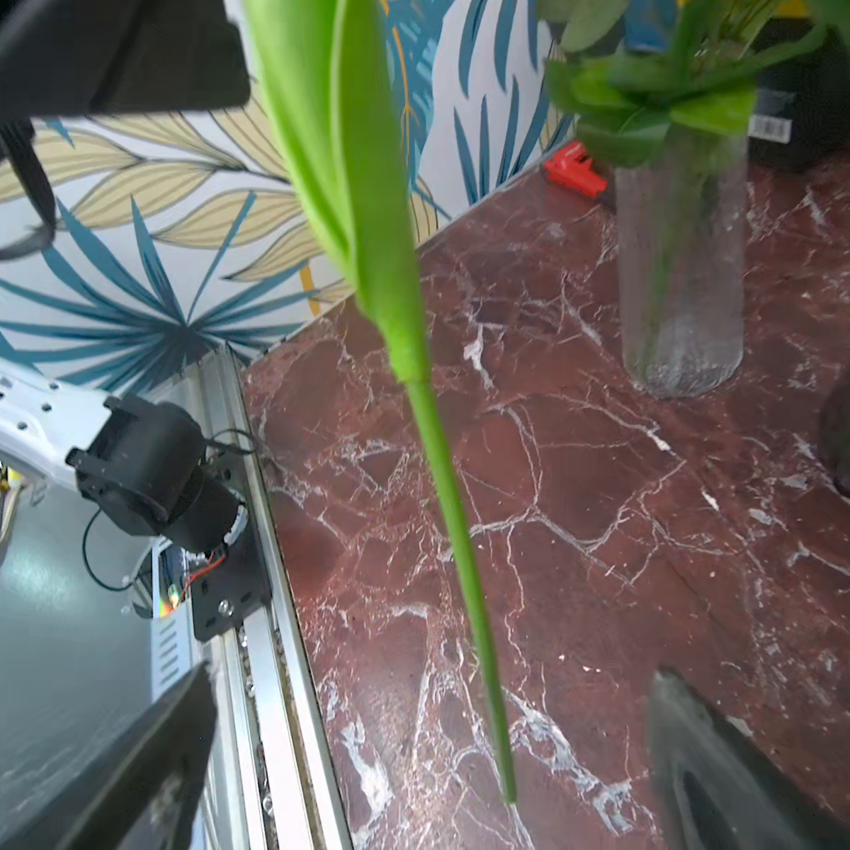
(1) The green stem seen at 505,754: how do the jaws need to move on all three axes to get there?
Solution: Right by 4.4 cm / down by 19.2 cm / forward by 10.1 cm
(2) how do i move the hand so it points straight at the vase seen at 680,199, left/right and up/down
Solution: Right by 14.1 cm / up by 7.1 cm
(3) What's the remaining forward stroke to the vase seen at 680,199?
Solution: 23.0 cm
